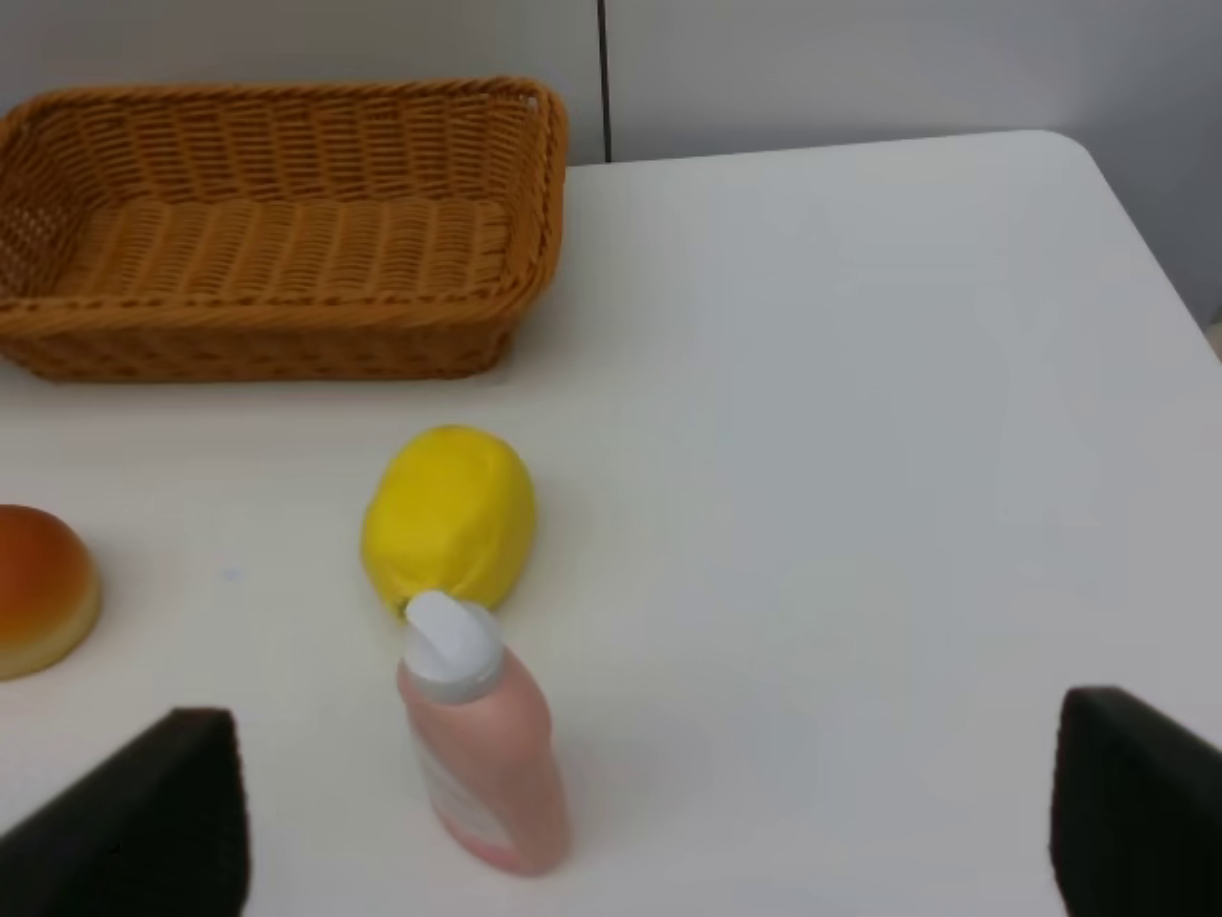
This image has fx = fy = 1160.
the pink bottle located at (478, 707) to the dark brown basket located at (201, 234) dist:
42 cm.
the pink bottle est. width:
4 cm.
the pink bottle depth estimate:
33 cm.
